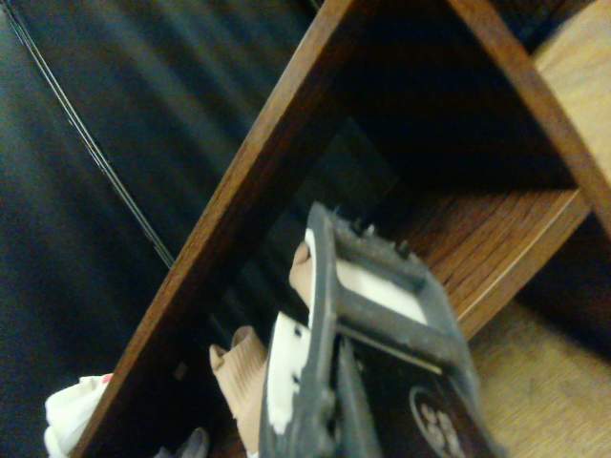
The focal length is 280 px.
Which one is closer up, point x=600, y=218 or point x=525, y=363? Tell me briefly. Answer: Between point x=600, y=218 and point x=525, y=363, the one closer to the camera is point x=600, y=218.
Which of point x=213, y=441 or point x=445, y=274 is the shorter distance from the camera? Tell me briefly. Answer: Of point x=213, y=441 and point x=445, y=274, the lower depth value goes to point x=445, y=274.
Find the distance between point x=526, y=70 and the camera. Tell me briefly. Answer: Along the camera's viewing axis, point x=526, y=70 is 10.6 centimetres out.
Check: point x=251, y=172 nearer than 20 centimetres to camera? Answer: Yes
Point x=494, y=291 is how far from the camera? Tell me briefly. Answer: The z-distance from the camera to point x=494, y=291 is 12.5 centimetres.
